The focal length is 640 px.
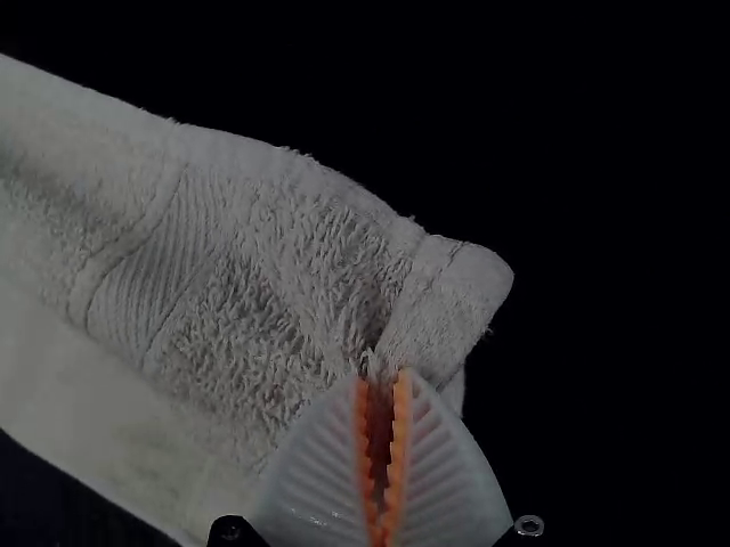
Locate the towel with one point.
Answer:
(275, 251)

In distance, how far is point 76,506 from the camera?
24.7 cm
